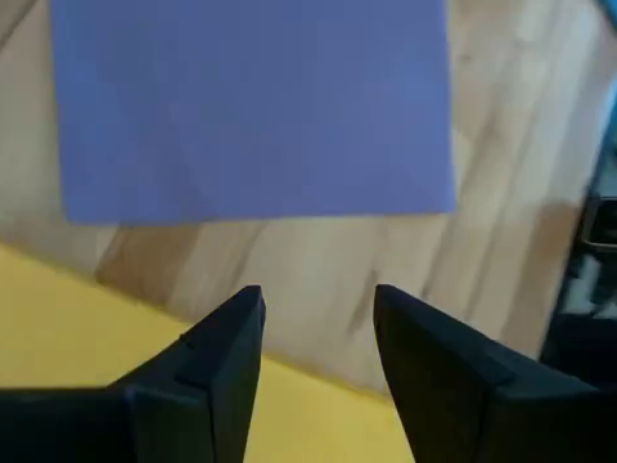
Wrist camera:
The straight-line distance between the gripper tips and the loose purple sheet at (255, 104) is 13.1 cm.
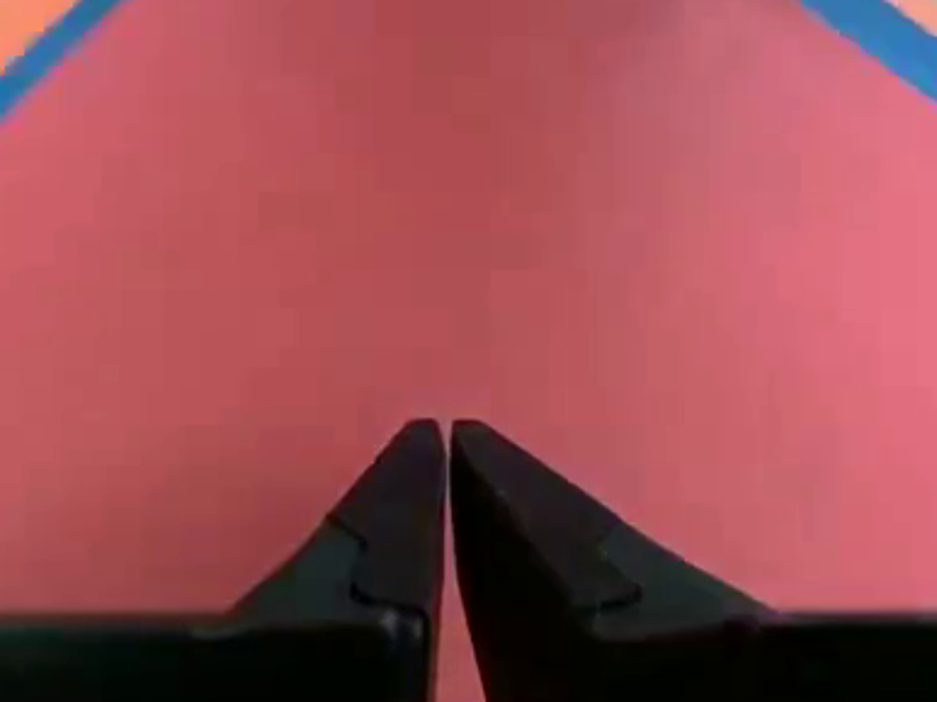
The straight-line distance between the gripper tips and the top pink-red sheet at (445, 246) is 4.4 cm.
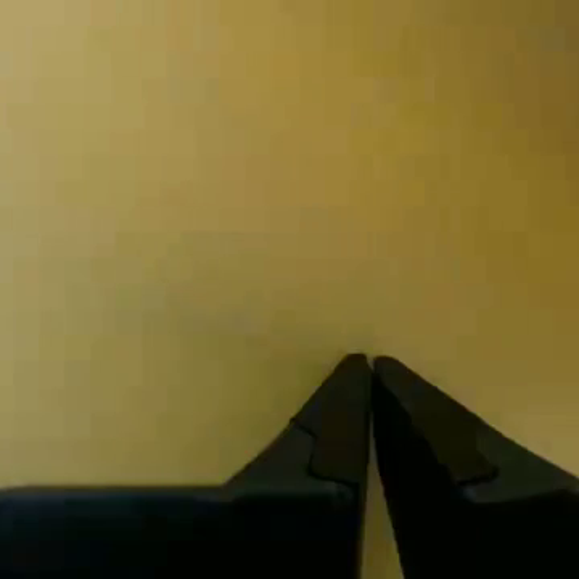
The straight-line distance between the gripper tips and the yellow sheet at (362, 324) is 1.3 cm.
